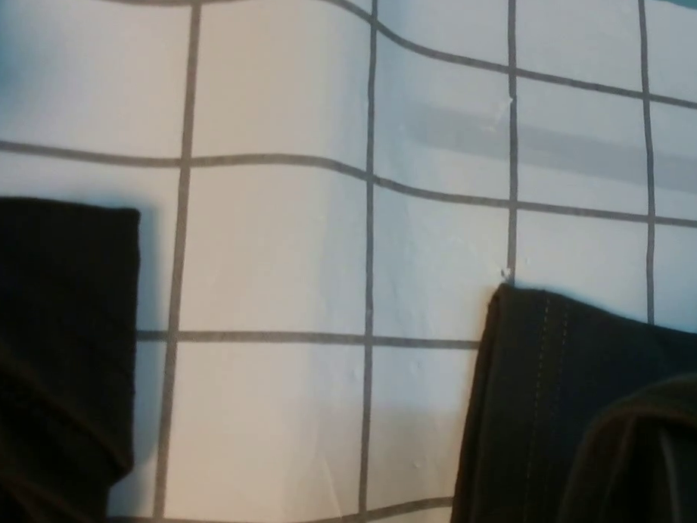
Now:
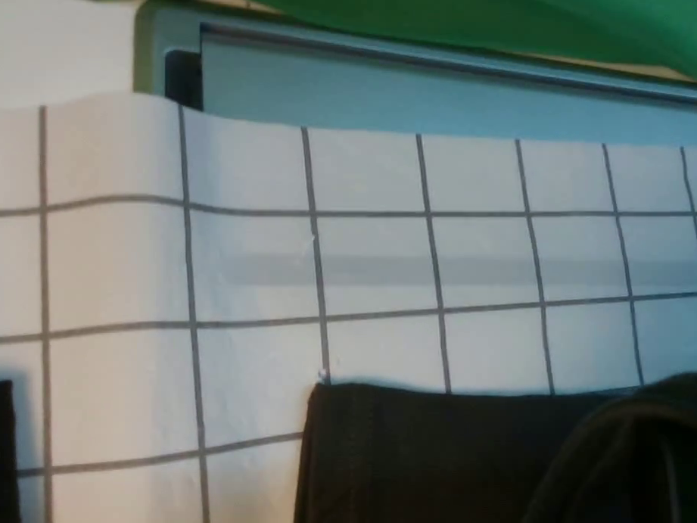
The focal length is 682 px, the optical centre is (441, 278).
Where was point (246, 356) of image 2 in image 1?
[421, 234]
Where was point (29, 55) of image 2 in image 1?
out of view
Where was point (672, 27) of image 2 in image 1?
out of view
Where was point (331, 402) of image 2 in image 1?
[518, 310]
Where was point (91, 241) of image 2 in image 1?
[251, 54]
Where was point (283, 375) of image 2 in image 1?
[463, 266]
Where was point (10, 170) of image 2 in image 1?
out of view
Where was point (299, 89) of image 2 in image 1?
out of view
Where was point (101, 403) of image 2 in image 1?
[245, 261]
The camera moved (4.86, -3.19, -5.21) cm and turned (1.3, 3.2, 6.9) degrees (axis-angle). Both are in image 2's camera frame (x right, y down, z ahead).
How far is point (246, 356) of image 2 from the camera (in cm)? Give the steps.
Match in image 1: (421, 234)
Lens distortion: small
With the camera's turn undone = (421, 234) rotated by (-1.3, -3.2, -6.9) degrees = (379, 254)
Parallax in x = 379 - 246 = 133 px
Pixels from centre = 379 - 441 = -62 px
Depth = (focal length × move right - pixels from centre × move ahead) / parallax = (682 × 4.86 - (-62) × (-5.21)) / 133 = (3314.52 - 323.02) / 133 = 2991.5 / 133 = 22.5 cm
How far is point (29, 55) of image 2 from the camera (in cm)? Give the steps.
Match in image 1: out of view, so can't triangulate
Estimated depth ≈ 21.8 cm
